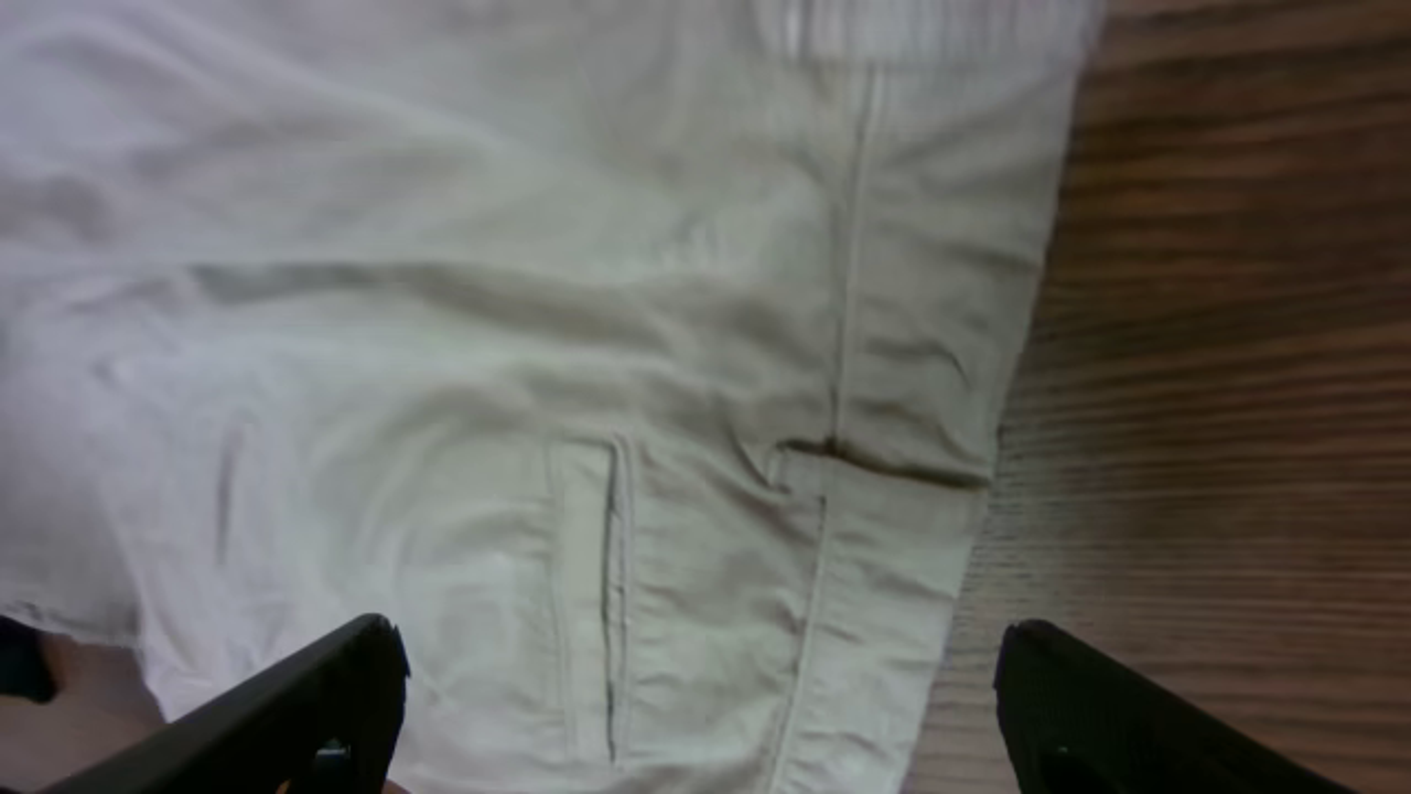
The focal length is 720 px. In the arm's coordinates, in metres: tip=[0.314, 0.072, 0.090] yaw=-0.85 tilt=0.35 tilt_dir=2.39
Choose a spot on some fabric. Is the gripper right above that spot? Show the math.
Fabric: at (516, 294)
Going straight down, the gripper lands at: (838, 367)
Error right in the picture ≈ -0.091 m
Error up in the picture ≈ 0.010 m
Picture right, in the arm's axes = (cos(yaw), sin(yaw)) = (cos(-0.85), sin(-0.85)) = (0.660, -0.751)
Picture up, in the arm's axes = (-sin(yaw), cos(yaw)) = (0.751, 0.660)
Move = error right · picture right + error up · picture up = -0.091 · (0.660, -0.751) + 0.010 · (0.751, 0.660) = (-0.053, 0.075) m
Goal = tip + move = (0.314, 0.072) + (-0.053, 0.075) = (0.261, 0.147) m
Length of the move = √((-0.053)² + 0.075²) = 0.092 m
Lined up (within 0.02 m)? 0.092 ≥ 0.02, so no
